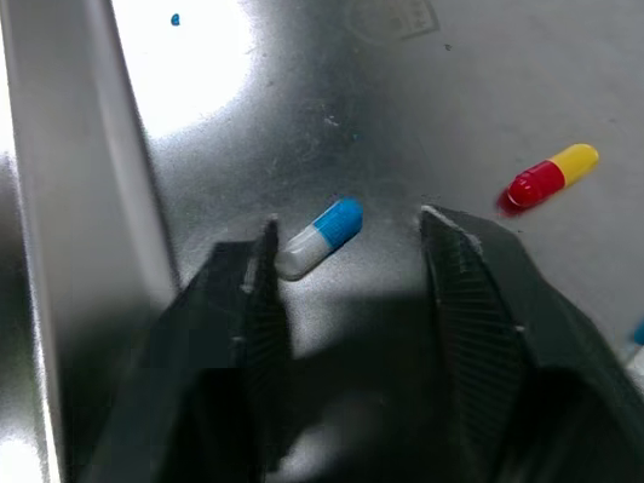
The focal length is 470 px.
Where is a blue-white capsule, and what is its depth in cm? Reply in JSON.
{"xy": [322, 237], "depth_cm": 10.1}
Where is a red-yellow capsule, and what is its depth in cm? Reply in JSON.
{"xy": [550, 178], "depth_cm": 10.4}
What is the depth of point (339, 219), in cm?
10.2
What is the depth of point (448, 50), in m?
0.121
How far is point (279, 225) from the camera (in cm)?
10.3
